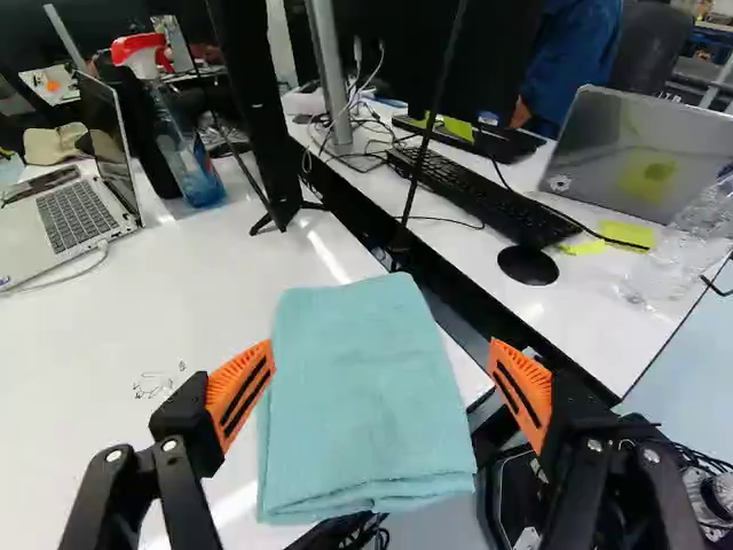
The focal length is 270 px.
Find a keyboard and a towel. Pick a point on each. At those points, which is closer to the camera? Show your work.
Keyboard: pixel (481, 197), depth ≈ 51.5 cm
Towel: pixel (364, 344), depth ≈ 32.4 cm
Compare the depths: 32.4 < 51.5
Answer: towel
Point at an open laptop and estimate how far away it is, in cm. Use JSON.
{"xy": [71, 212], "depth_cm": 52.1}
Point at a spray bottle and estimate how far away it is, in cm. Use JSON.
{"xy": [189, 160], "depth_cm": 49.9}
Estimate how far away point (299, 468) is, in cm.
24.1
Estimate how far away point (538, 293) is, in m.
0.392
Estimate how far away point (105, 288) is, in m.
0.405
